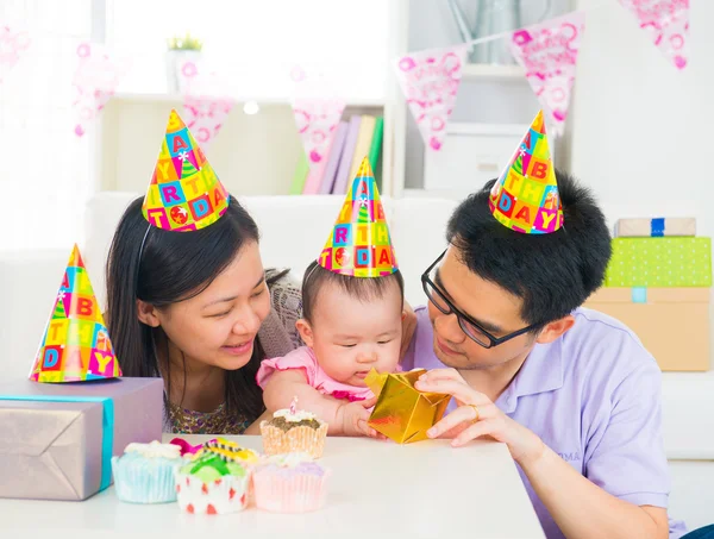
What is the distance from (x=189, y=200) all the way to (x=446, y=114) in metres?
1.88

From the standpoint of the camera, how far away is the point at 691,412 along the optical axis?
2.41 m

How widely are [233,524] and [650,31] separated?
269 cm

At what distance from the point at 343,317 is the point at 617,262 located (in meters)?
1.46

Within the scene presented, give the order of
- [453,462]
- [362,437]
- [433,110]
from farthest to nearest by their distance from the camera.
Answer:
[433,110] → [362,437] → [453,462]

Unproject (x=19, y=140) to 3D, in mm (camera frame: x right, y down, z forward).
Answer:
(-1155, -440, 3057)

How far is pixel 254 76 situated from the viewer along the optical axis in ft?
11.5

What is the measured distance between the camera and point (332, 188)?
3.24 meters

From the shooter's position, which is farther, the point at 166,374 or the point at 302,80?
the point at 302,80

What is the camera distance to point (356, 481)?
92 cm

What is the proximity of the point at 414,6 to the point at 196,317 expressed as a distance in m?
2.37

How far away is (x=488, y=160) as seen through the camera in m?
3.24

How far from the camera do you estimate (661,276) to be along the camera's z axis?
2686 millimetres

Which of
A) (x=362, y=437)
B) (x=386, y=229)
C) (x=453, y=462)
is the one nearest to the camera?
(x=453, y=462)

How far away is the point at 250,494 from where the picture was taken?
847mm

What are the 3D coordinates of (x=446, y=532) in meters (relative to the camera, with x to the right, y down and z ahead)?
(0.08, 0.22, 0.76)

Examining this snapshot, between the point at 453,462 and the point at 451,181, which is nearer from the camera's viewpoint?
the point at 453,462

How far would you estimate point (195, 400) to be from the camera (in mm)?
1688

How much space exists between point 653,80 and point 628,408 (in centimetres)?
220

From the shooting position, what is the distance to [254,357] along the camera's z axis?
1.73 metres

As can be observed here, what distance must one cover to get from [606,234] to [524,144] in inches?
7.6

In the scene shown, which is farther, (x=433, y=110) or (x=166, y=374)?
(x=433, y=110)

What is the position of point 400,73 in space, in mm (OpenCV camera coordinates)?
(151, -682, 3102)
